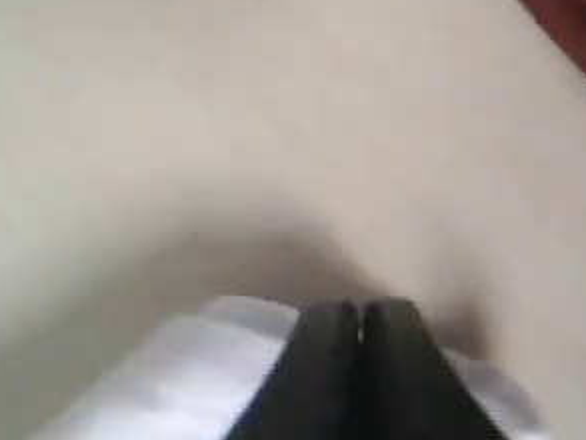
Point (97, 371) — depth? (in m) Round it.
That's 0.18 m.
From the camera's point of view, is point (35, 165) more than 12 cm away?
Yes.
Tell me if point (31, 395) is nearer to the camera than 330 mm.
Yes.
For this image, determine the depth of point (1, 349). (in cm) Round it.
Depth: 19 cm.
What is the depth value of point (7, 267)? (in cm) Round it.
19 cm.
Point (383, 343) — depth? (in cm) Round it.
Around 10 cm.
